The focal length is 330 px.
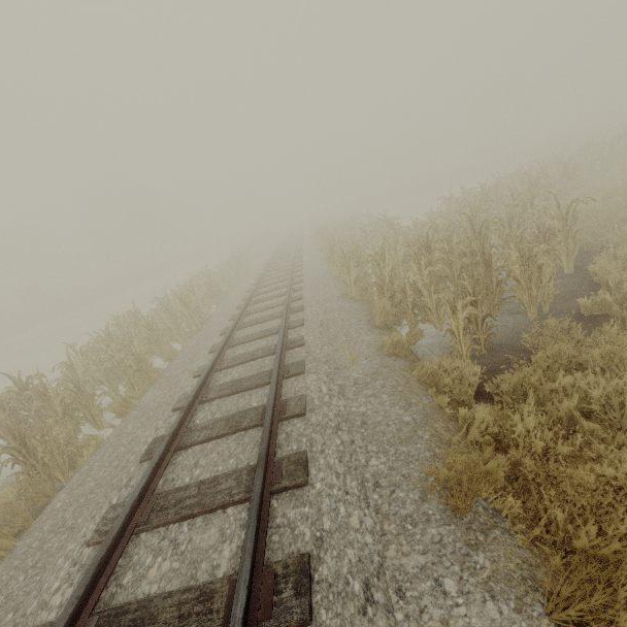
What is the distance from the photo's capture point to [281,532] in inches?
121

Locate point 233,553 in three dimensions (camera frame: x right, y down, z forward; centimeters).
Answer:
(-73, 219, 304)

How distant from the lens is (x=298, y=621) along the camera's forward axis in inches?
91.9

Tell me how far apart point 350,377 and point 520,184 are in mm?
15522

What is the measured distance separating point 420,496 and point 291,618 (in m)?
1.48

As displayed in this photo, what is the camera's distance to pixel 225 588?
2.71m

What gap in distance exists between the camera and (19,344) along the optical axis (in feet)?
95.5

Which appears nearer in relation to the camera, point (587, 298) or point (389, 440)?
point (389, 440)

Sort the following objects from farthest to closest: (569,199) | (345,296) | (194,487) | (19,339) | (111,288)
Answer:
(111,288) > (19,339) > (569,199) > (345,296) > (194,487)

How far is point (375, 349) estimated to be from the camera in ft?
20.7

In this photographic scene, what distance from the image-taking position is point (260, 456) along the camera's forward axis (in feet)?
12.4

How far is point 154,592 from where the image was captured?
292 centimetres

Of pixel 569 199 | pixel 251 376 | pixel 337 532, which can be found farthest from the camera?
pixel 569 199

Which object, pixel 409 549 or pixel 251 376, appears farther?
pixel 251 376

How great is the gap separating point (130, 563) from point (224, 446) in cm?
155

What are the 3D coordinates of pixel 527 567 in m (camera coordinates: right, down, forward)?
(1.63, 1.94, 2.50)

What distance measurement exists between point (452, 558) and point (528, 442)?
151 centimetres

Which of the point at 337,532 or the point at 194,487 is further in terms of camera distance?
the point at 194,487

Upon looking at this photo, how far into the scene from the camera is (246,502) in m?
3.53

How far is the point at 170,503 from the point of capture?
3.78 m

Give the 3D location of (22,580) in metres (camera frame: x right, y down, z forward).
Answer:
(-3.18, 2.92, 3.69)
